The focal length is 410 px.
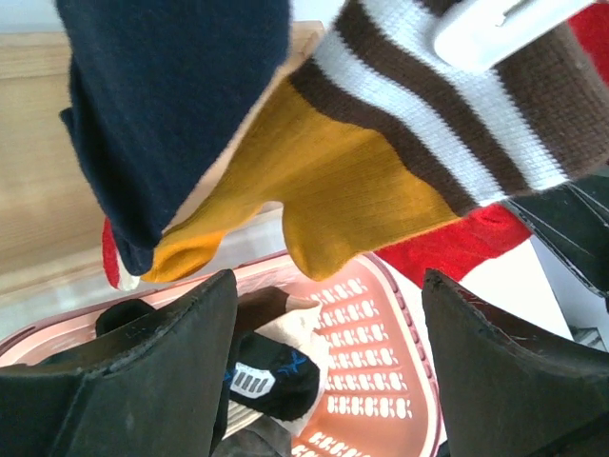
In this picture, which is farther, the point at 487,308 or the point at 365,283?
the point at 365,283

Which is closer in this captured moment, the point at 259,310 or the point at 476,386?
the point at 476,386

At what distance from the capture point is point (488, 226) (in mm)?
187

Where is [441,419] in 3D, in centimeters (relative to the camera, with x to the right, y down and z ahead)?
(11.0, 15.4, 32.0)

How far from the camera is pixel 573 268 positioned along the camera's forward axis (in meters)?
0.172

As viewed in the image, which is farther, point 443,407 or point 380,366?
point 380,366

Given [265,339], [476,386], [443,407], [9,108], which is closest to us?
[476,386]

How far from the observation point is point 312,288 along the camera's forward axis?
0.403 metres

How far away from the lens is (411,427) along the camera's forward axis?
12.95 inches

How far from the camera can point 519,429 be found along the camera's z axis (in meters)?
0.070

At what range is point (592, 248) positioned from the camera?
166 mm

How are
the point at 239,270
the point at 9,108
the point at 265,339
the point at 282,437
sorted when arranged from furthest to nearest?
the point at 9,108, the point at 282,437, the point at 265,339, the point at 239,270

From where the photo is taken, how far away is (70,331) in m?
0.253

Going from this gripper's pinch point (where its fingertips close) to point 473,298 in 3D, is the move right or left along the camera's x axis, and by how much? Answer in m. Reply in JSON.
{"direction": "right", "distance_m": 0.038}

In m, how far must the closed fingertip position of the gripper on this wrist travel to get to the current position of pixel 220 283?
0.040

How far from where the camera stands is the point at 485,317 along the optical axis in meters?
0.094

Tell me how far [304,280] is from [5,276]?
251 millimetres

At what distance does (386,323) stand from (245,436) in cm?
17.2

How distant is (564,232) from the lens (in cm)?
16.7

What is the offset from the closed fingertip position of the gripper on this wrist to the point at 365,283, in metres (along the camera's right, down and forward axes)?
(0.044, 0.029, 0.200)

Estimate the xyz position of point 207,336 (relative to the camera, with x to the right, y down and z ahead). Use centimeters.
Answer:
(-2.6, 3.0, 11.5)

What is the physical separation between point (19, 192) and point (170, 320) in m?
0.400

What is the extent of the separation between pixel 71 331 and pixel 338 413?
27.7 centimetres

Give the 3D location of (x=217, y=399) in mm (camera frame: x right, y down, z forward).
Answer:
(-26, 52, 126)

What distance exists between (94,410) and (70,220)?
0.412 meters

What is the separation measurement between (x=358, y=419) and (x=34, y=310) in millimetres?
319

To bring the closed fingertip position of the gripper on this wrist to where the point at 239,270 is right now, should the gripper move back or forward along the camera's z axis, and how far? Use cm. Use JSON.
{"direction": "forward", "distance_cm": 15.3}
